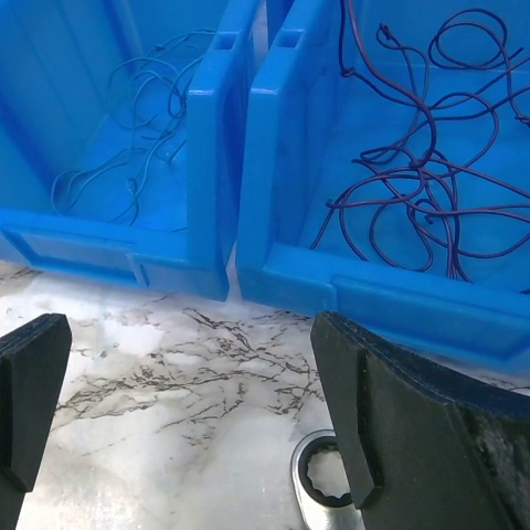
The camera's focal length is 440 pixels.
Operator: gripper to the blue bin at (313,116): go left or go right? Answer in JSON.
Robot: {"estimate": "right"}
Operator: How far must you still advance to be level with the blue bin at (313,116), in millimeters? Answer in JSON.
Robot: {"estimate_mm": 104}
